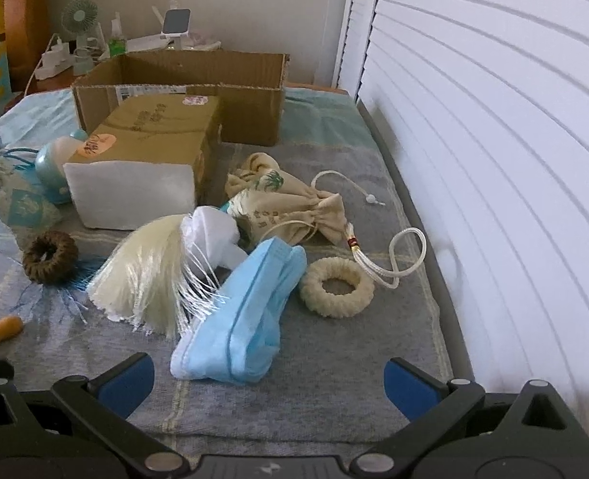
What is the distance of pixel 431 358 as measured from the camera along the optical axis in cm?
19.6

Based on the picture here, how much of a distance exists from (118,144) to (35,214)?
0.091 metres

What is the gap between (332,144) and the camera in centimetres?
36.9

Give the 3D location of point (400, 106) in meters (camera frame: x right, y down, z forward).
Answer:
(0.117, -0.147, 0.363)

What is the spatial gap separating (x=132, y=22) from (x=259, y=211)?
1.007 metres

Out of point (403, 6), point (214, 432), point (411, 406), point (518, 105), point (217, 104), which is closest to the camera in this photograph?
point (411, 406)

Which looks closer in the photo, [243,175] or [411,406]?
[411,406]

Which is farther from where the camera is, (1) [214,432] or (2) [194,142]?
(2) [194,142]

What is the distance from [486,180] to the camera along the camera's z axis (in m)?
0.204

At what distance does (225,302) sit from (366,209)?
160 millimetres

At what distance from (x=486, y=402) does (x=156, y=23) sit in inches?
44.98

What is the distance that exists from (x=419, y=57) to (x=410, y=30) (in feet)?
0.173

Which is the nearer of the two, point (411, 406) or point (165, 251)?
point (411, 406)

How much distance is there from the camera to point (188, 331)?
17.2 cm

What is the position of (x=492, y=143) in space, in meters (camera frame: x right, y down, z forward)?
(0.125, -0.063, 0.196)

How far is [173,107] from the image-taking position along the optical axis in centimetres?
27.5

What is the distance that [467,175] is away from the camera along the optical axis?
0.229 meters

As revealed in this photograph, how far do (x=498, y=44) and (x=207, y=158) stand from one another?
229 mm

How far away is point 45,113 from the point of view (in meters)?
0.415

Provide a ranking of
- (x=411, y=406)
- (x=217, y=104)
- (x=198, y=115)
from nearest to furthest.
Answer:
(x=411, y=406) → (x=198, y=115) → (x=217, y=104)

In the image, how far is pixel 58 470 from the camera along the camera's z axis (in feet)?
0.136

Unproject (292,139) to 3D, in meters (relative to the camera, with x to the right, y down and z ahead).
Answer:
(-0.002, -0.106, 0.368)

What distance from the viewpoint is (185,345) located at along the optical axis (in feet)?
0.546
